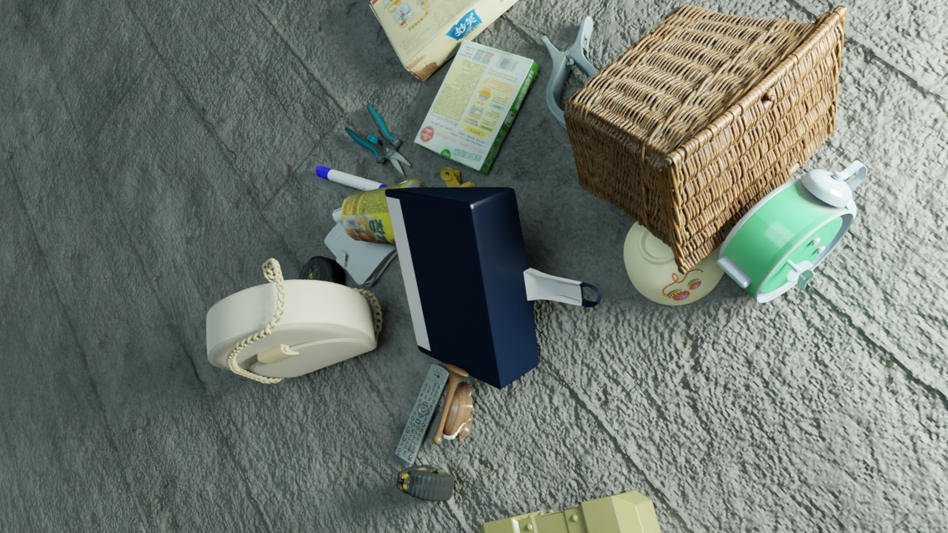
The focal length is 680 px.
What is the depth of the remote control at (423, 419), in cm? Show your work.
Opposite edges: (441, 365), (403, 460)
Real span across the line of sight ≈ 13.7 cm
Apparent span = √((441 − 403)² + (460 − 365)²) = 102 px
Depth = focal length × real span / apparent span = 680 × 13.7 / 102 = 91.3 cm
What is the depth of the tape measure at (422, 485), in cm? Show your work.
Opposite edges: (397, 476), (453, 488)
Real span across the line of sight ≈ 7.3 cm
Apparent span = √((453 − 397)² + (488 − 476)²) = 57 px
Depth = focal length × real span / apparent span = 680 × 7.3 / 57 = 87.1 cm
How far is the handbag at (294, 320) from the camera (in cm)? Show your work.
Opposite edges: (205, 320), (383, 320)
Real span across the line of sight ≈ 24.4 cm
Apparent span = 383 − 205 = 178 px
Depth = focal length × real span / apparent span = 680 × 24.4 / 178 = 93.2 cm
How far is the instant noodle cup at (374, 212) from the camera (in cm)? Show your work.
Opposite edges: (346, 232), (424, 184)
Real span across the line of sight ≈ 12.9 cm
Apparent span = √((424 − 346)² + (232 − 184)²) = 92 px
Depth = focal length × real span / apparent span = 680 × 12.9 / 92 = 95.3 cm
